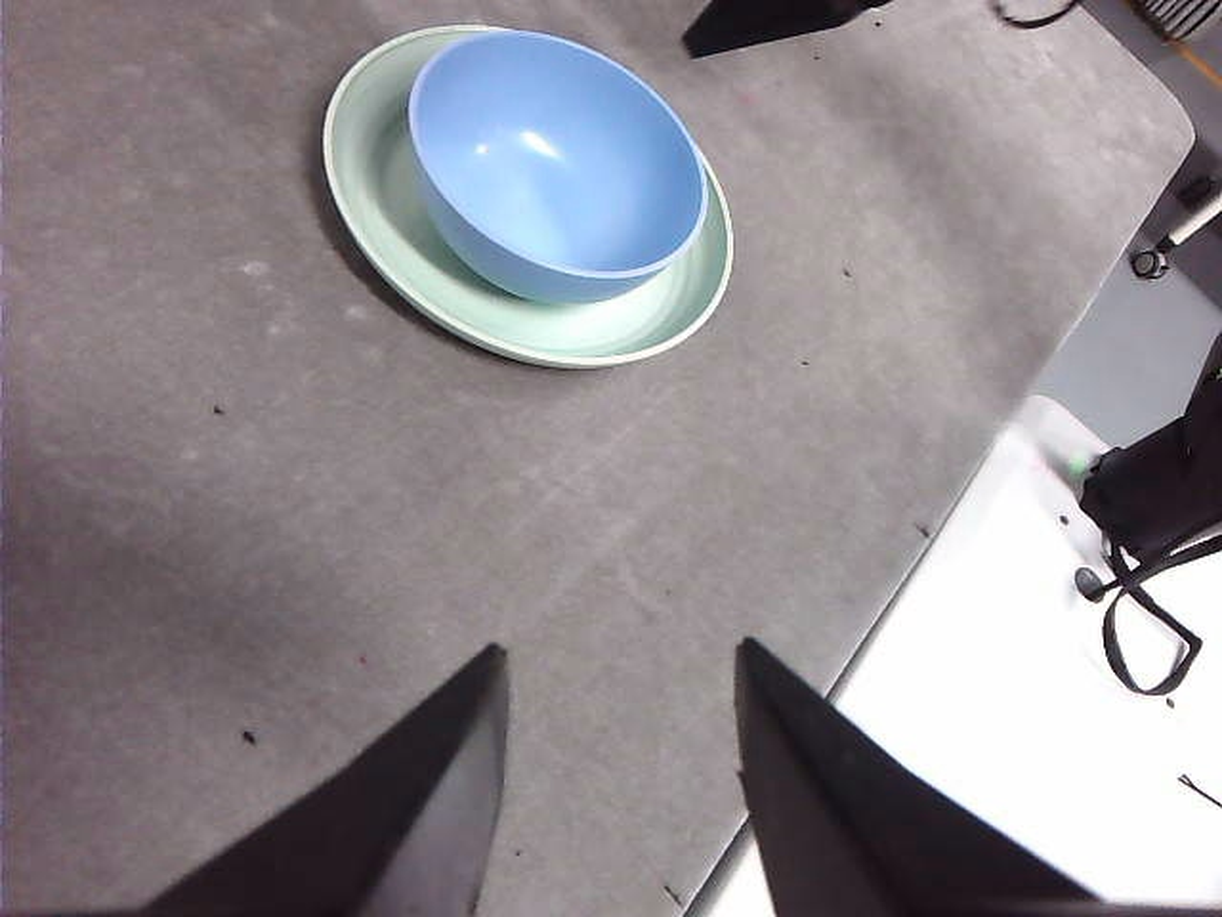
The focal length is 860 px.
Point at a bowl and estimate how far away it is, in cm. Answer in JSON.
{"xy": [562, 176], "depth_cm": 44.8}
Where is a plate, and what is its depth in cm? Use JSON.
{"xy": [655, 316], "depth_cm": 43.0}
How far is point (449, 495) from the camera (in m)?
0.352
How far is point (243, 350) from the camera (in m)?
0.345
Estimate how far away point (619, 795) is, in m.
0.325
